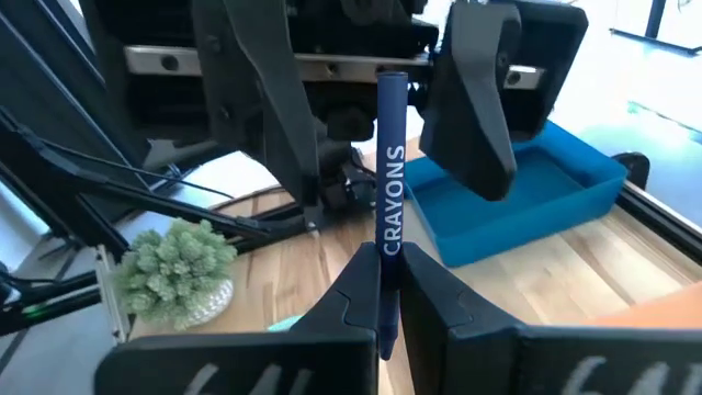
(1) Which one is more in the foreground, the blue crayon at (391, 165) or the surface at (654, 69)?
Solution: The blue crayon at (391, 165).
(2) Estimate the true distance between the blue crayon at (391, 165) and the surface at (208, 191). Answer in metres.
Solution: Approx. 0.794 metres.
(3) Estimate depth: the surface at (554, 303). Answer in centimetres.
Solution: Approx. 40.3 centimetres.
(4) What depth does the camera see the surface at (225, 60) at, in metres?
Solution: Approx. 0.121 metres.
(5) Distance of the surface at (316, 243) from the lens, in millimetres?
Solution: Approx. 590 millimetres.
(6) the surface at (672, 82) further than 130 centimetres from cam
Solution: Yep.
